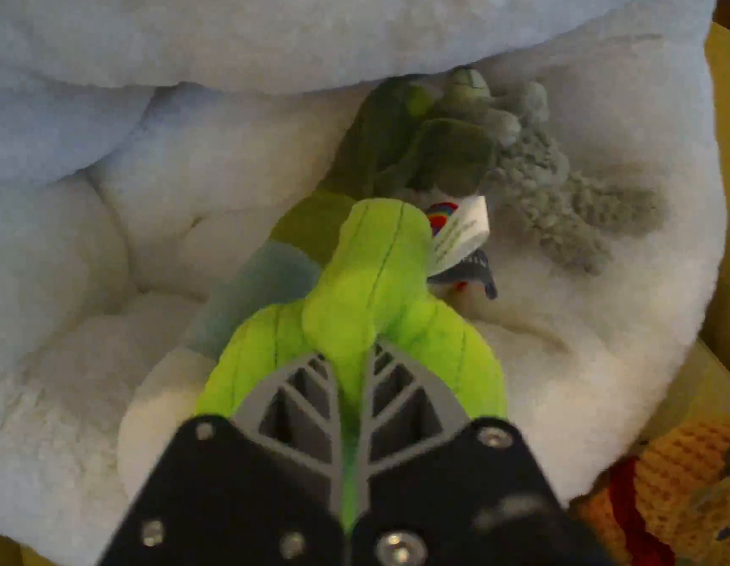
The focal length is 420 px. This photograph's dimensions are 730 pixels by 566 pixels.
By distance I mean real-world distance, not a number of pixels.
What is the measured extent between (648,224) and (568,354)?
0.275 feet

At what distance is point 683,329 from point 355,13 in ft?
0.70

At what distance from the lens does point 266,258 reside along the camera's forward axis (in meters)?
0.17

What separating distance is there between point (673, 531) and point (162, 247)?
324mm

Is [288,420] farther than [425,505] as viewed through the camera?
Yes

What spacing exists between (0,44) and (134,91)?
0.12m

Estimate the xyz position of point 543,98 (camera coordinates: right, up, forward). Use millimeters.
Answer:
(96, 96, 206)

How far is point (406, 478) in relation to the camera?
0.07 m

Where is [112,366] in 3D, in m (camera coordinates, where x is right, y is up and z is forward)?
(-0.112, -0.039, 0.175)

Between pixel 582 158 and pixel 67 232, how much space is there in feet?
1.00

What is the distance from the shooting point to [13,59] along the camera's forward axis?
93 millimetres

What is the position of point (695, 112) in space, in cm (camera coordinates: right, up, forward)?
(20.4, 10.0, 21.9)

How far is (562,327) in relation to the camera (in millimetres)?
198

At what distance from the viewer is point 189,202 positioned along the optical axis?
272 millimetres

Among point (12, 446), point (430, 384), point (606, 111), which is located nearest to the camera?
point (430, 384)

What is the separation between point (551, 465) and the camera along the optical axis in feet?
0.57

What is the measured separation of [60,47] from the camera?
96mm

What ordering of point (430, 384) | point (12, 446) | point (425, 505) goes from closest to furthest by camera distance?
point (425, 505), point (430, 384), point (12, 446)

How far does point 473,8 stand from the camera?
0.445 feet

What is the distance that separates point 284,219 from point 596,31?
0.23m

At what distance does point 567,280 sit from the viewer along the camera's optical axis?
0.676 ft

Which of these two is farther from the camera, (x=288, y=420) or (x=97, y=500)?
(x=97, y=500)

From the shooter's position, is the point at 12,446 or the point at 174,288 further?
the point at 174,288
